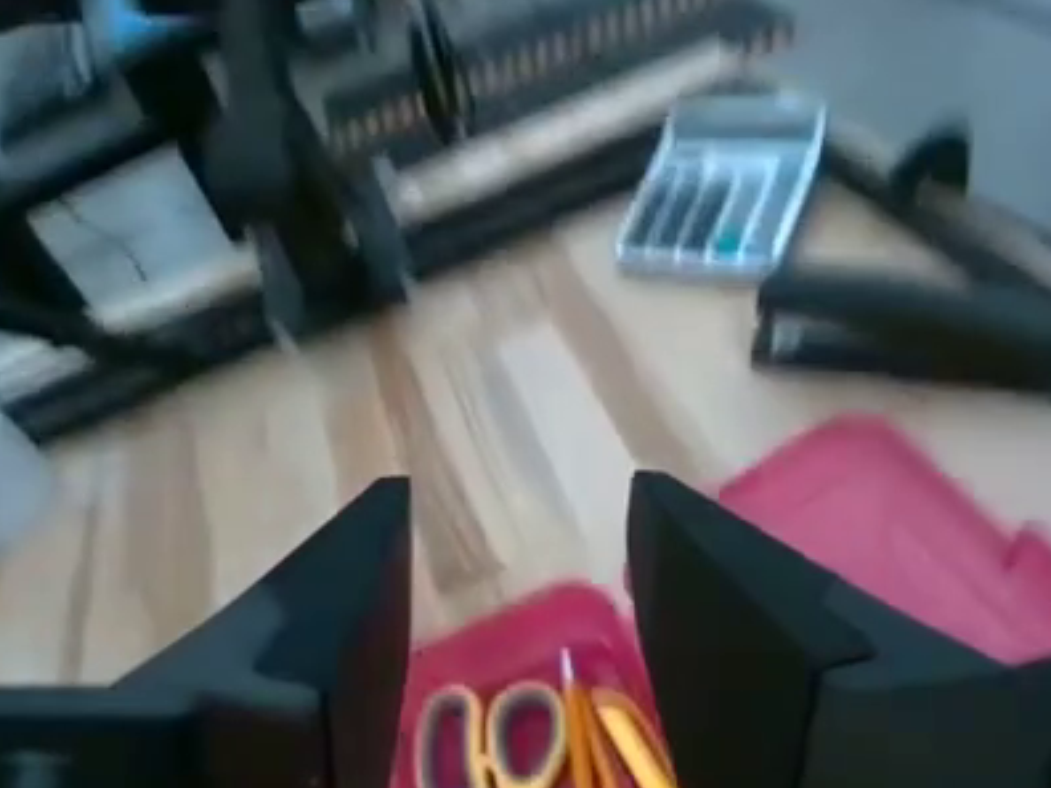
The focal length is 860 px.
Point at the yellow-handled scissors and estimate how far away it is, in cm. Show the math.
Position in the image: (513, 786)
Edge pixels: (415, 760), (561, 760)
Span in pixels = 561 - 415 = 146 px
Real span ≈ 6.8 cm
Depth = focal length * real span / span in pixels = 860 * 6.8 / 146 = 40.1 cm
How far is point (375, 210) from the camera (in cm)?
68.0
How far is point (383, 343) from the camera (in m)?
0.662
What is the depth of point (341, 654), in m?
0.066
